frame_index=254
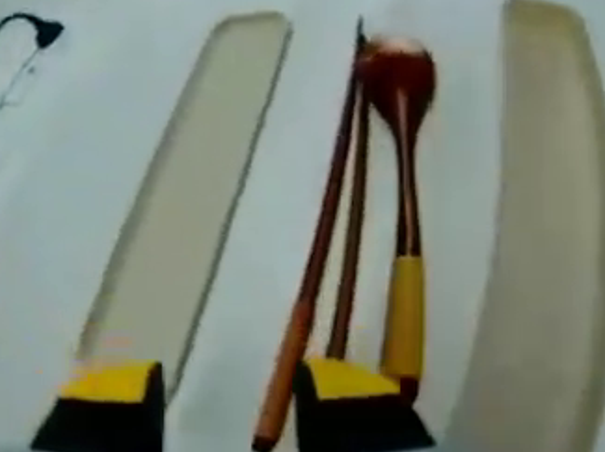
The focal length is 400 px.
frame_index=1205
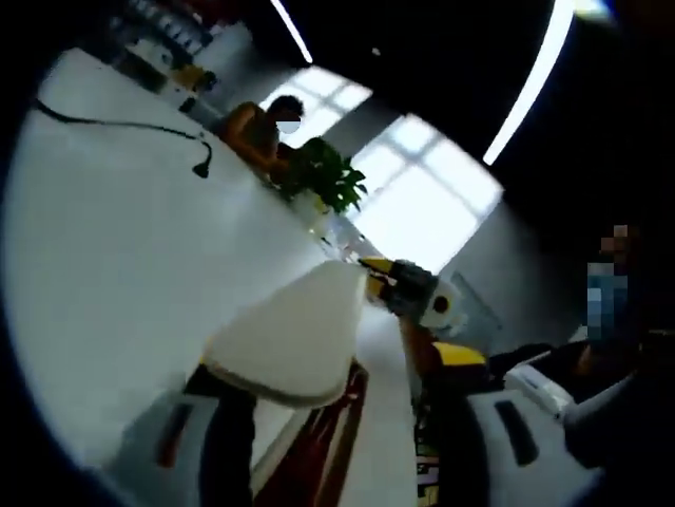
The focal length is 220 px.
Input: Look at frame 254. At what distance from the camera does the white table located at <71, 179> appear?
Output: 21.2 cm
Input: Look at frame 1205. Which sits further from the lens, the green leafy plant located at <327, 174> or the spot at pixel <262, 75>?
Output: the spot at pixel <262, 75>
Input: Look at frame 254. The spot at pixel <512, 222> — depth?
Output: 14.1 cm
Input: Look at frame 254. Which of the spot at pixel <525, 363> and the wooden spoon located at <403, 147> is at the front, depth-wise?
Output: the spot at pixel <525, 363>
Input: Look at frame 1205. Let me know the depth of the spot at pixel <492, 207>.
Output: 227.7 cm
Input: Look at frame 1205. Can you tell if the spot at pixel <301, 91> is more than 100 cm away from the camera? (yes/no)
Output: yes
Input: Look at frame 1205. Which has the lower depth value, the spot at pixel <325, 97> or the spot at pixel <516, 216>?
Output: the spot at pixel <516, 216>
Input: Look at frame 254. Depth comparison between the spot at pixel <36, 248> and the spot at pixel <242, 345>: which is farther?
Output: the spot at pixel <36, 248>
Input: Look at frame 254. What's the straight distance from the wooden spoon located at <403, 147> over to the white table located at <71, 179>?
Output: 19.4 cm
